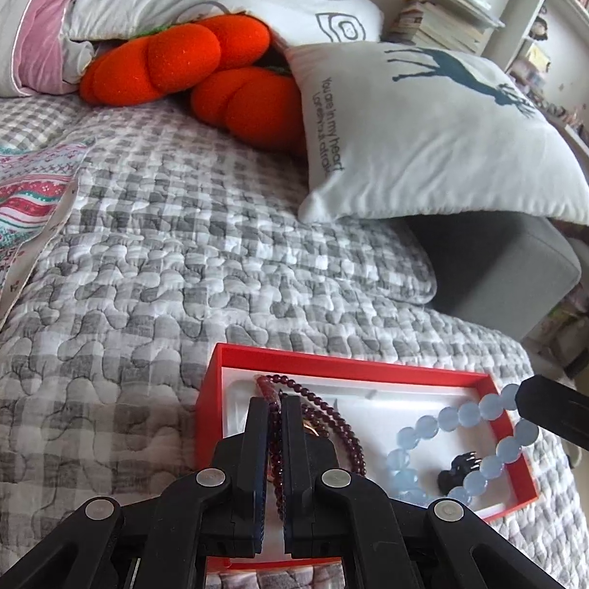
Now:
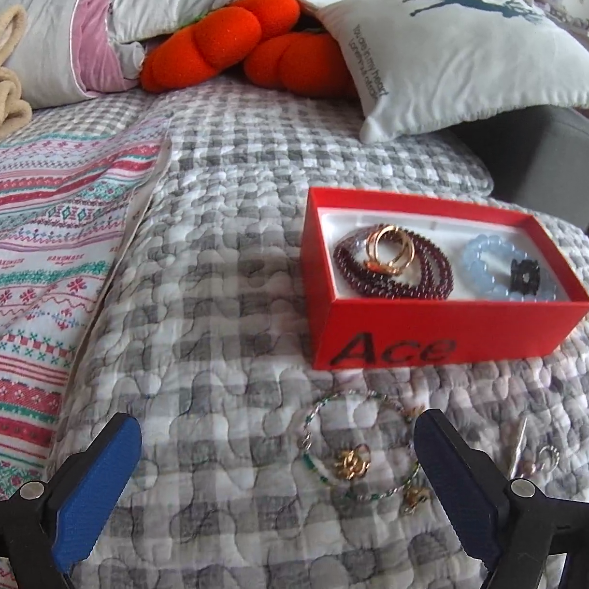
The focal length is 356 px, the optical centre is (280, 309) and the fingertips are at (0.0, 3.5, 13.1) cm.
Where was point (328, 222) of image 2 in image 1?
[233, 388]
